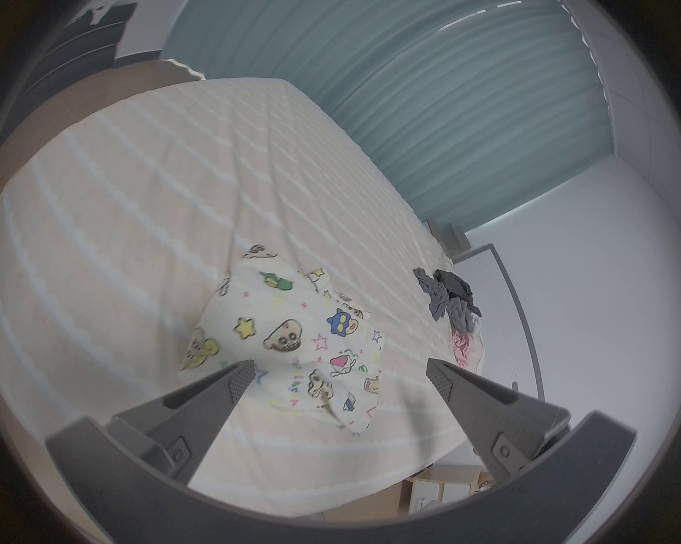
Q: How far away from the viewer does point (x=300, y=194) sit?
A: 404 mm, roughly.
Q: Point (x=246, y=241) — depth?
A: About 260 mm from the camera.
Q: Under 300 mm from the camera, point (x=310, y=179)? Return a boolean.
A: false
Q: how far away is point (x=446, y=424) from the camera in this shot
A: Roughly 492 mm from the viewpoint.
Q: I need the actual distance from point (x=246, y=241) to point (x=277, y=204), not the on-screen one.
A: Around 113 mm.
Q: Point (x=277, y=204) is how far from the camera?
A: Point (x=277, y=204) sits about 333 mm away.
